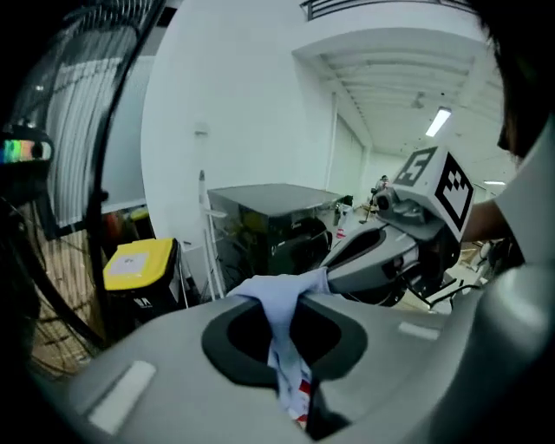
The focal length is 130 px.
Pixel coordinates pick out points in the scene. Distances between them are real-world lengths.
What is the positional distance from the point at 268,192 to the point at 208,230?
30.8 centimetres

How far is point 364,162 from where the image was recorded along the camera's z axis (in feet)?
14.334

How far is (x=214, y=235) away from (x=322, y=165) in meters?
1.882

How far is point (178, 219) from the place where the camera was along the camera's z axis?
0.752m

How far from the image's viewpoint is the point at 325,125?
162.7 centimetres

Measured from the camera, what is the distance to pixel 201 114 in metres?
0.618

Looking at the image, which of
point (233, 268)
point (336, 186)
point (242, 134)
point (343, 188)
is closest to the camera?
point (233, 268)

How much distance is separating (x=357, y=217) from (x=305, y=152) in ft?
11.333

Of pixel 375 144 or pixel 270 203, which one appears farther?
pixel 375 144

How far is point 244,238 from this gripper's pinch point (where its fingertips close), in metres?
0.344

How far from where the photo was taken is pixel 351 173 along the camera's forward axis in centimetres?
361.0

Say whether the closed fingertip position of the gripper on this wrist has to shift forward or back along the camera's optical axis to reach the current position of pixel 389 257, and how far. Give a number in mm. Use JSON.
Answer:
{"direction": "back", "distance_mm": 19}

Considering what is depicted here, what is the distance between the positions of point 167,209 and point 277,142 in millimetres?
1078

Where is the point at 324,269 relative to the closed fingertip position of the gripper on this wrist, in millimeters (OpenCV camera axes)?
(43, -3, 27)

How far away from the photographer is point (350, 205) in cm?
396.9

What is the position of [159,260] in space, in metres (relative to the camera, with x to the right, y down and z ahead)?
(-0.593, 0.184, 0.507)

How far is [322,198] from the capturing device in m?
0.566

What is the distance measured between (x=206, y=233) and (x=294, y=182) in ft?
4.238

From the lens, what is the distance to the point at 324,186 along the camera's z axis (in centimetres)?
216.0

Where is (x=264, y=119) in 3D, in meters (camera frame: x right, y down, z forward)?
(-0.128, -0.904, 0.949)

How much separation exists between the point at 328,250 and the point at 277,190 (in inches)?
18.79

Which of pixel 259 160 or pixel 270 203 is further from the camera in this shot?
pixel 259 160

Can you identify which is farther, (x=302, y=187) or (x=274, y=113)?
(x=274, y=113)

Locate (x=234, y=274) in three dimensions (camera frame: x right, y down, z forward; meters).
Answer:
(-0.231, 0.265, 0.637)

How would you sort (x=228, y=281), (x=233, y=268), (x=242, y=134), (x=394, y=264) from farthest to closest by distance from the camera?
(x=242, y=134) → (x=228, y=281) → (x=233, y=268) → (x=394, y=264)

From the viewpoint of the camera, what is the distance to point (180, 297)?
2.086 ft

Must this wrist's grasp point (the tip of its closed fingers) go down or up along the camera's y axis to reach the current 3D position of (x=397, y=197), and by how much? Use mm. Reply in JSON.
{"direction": "up", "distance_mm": 83}
